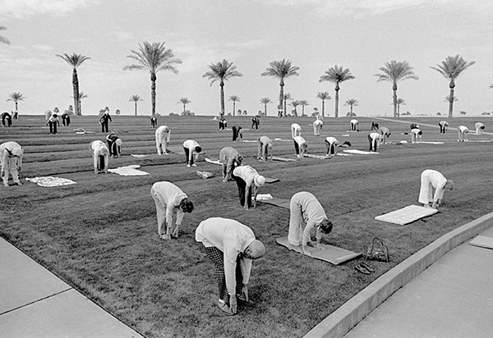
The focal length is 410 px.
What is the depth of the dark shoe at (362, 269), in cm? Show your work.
Edges: (354, 266), (373, 272)
Physical span across the view ≈ 38.7 cm
Apparent span = √((373 - 354)² + (272 - 266)²) = 20 px
Depth = focal length · physical span / apparent span = 410 · 38.7 / 20 = 793.4 cm
